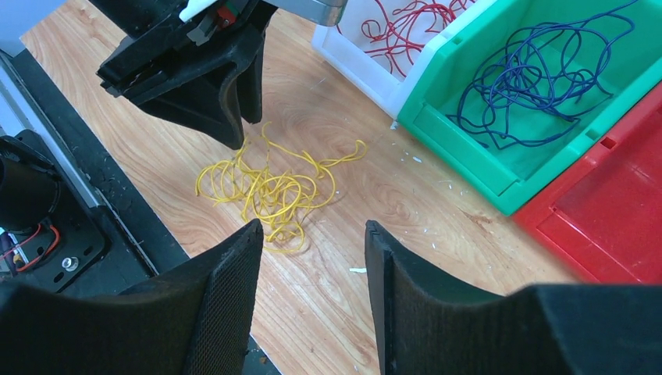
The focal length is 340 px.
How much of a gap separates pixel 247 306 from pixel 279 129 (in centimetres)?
24.7

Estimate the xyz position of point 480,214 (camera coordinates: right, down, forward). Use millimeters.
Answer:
(129, 24, 283)

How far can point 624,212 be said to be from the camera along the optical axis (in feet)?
0.865

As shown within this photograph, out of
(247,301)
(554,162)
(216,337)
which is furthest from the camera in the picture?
(554,162)

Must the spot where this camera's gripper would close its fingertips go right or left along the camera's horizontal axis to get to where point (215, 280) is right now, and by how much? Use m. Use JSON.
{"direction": "left", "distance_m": 0.022}

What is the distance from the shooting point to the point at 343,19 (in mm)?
324

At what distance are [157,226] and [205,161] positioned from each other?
3.29 inches

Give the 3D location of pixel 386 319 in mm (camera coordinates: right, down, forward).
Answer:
(16, 37, 92)

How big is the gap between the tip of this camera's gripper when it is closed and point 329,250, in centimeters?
14.9

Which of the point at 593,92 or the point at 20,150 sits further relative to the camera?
the point at 20,150

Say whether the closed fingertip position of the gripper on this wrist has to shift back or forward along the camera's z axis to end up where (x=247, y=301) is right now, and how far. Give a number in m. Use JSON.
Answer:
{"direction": "back", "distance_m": 0.034}

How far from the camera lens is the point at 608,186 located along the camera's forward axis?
27.2cm

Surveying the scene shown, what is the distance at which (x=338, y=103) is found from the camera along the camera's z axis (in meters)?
0.342

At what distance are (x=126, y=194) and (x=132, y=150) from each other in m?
0.049

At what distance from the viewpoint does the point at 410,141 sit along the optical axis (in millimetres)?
315

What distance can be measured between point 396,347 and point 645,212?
0.296m

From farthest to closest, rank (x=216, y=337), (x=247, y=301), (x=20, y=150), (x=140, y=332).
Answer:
(x=20, y=150) → (x=247, y=301) → (x=216, y=337) → (x=140, y=332)

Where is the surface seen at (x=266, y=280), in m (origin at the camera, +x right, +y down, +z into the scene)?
(-0.054, 0.082, 0.293)

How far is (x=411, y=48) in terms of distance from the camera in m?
0.339

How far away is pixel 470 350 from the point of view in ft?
0.156

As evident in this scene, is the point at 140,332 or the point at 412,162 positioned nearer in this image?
the point at 140,332

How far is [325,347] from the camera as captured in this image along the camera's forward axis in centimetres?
26.8

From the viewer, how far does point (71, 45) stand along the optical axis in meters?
0.437

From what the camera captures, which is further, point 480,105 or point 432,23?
point 432,23

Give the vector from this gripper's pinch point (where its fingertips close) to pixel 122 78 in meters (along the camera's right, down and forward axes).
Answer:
(-0.107, -0.078, 0.033)

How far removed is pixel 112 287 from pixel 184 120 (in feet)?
0.643

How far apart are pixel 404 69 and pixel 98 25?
408 mm
